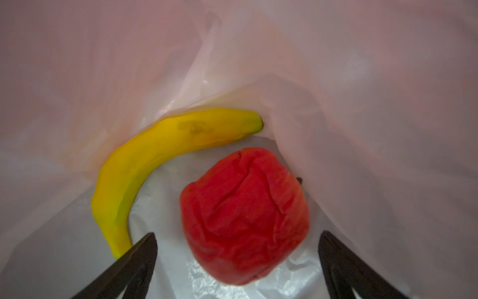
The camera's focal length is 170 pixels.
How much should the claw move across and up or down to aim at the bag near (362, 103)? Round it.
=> 11 cm to the right / 6 cm up
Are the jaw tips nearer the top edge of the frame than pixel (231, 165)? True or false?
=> False
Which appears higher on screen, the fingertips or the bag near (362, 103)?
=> The bag near (362, 103)
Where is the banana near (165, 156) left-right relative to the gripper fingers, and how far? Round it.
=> 6 cm to the left
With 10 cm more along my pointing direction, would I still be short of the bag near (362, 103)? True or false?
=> False
